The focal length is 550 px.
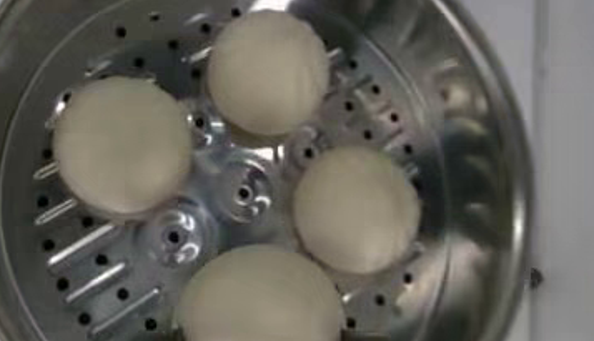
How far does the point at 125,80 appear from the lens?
0.291 meters

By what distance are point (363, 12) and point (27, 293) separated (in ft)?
0.873

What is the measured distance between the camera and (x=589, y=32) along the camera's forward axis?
24.16 inches

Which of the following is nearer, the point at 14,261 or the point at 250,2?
the point at 14,261

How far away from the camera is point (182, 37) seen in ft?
1.149

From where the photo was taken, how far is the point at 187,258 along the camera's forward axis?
312 mm

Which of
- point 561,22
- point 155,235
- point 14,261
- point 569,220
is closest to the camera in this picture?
point 14,261

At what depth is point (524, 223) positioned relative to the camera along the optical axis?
0.305 metres

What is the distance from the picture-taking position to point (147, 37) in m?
0.342

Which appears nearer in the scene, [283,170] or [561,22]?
[283,170]

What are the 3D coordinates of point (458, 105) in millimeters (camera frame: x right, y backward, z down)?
(97, -349, -39)

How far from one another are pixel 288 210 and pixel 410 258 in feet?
0.277

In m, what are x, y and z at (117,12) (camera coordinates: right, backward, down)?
(-0.113, -0.338, -0.098)

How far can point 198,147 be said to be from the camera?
33.0 cm

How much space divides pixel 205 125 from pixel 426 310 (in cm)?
18.0

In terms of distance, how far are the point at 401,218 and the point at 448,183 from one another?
0.227 ft

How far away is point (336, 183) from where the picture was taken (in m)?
0.313

